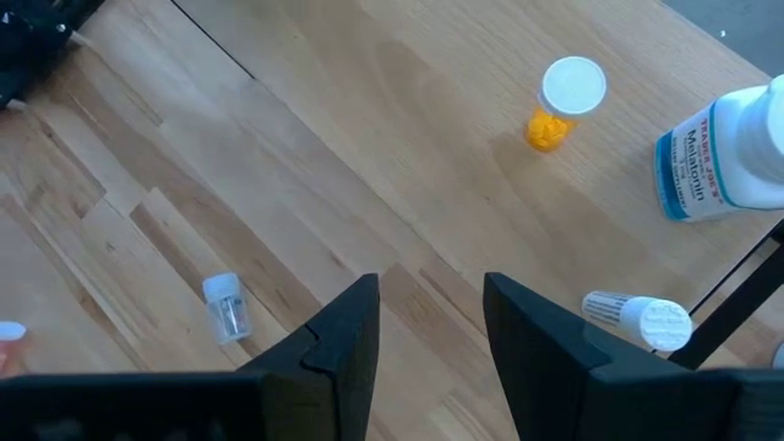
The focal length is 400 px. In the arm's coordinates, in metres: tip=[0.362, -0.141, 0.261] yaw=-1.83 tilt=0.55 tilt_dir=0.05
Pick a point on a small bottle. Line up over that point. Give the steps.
Small bottle: at (572, 91)
Spot straight below the gripper: (463, 286)
Offset right in the picture ≈ 0.053 m
Offset up in the picture ≈ 0.083 m
Picture right, in the arm's axes = (cos(yaw), sin(yaw)) = (cos(-1.83), sin(-1.83)) = (-0.256, -0.967)
Picture up, in the arm's axes = (-sin(yaw), cos(yaw)) = (0.967, -0.256)
Move = offset right × picture right + offset up × picture up = 0.053 × (-0.256, -0.967) + 0.083 × (0.967, -0.256) = (0.067, -0.072) m
Target = tip + move = (0.362, -0.141) + (0.067, -0.072) = (0.429, -0.213) m
Distance to move = √(0.067² + (-0.072)²) = 0.098 m
Lined up to begin with (within 0.02 m)? 0.098 ≥ 0.02, so no
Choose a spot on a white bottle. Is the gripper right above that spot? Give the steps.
White bottle: at (719, 153)
Spot straight below the gripper: (463, 286)
Offset right in the picture ≈ 0.111 m
Offset up in the picture ≈ 0.054 m
Picture right, in the arm's axes = (cos(yaw), sin(yaw)) = (cos(-1.83), sin(-1.83)) = (-0.256, -0.967)
Picture up, in the arm's axes = (-sin(yaw), cos(yaw)) = (0.967, -0.256)
Move = offset right × picture right + offset up × picture up = 0.111 × (-0.256, -0.967) + 0.054 × (0.967, -0.256) = (0.024, -0.121) m
Target = tip + move = (0.362, -0.141) + (0.024, -0.121) = (0.386, -0.262) m
Distance to move = √(0.024² + (-0.121)²) = 0.123 m
Lined up (within 0.02 m)? 0.123 ≥ 0.02, so no
